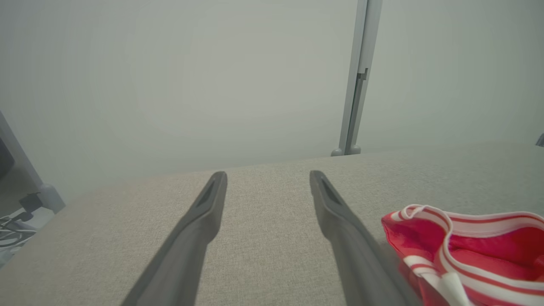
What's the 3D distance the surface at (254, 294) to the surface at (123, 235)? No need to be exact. ~0.20 meters
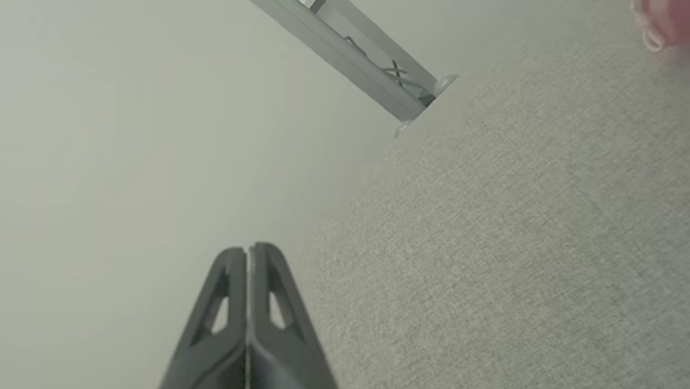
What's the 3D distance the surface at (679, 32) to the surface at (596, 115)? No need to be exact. ~0.05 meters
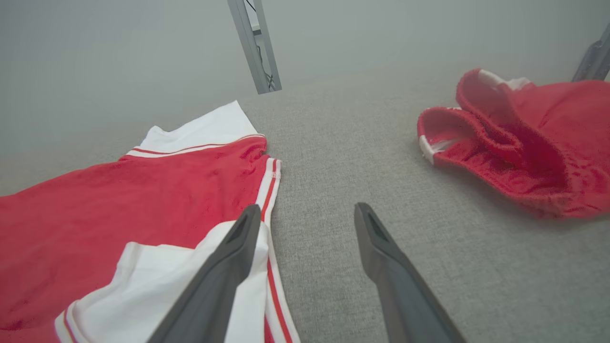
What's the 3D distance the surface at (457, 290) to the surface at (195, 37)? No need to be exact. ~0.71 meters
